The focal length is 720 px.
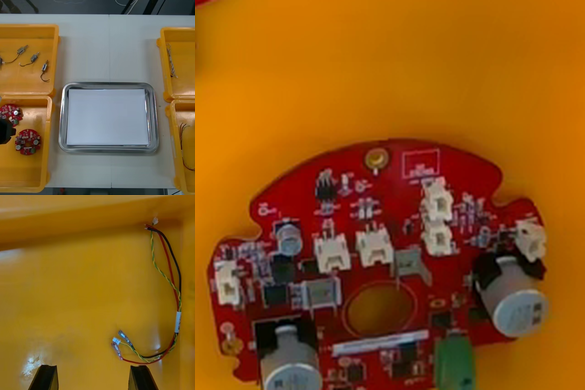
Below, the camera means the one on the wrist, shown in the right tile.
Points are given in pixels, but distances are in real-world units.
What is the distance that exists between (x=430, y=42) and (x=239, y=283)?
3.15 inches

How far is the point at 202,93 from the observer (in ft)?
0.582

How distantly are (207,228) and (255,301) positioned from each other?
0.024m

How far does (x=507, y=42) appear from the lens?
0.192 metres

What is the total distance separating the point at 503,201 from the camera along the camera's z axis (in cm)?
21.1

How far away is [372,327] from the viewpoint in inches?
8.42

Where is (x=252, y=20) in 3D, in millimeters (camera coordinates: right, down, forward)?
(-34, -43, 173)

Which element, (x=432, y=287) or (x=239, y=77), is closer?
(x=239, y=77)

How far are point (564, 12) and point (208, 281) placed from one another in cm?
11.7

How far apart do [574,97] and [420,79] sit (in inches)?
1.75

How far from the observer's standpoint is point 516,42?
19.2 cm

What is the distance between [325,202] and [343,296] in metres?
0.031

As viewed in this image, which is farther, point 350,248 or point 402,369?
point 402,369

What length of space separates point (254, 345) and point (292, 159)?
0.054 m

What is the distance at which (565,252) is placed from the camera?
22.4 centimetres

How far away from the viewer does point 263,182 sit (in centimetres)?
19.2

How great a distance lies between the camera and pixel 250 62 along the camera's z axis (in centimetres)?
17.7

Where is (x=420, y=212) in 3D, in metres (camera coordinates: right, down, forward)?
(0.007, 0.004, 0.193)

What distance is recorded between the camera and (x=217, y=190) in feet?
0.622

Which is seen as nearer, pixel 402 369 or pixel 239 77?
pixel 239 77

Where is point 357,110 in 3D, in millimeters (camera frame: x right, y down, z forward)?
(-8, -22, 190)
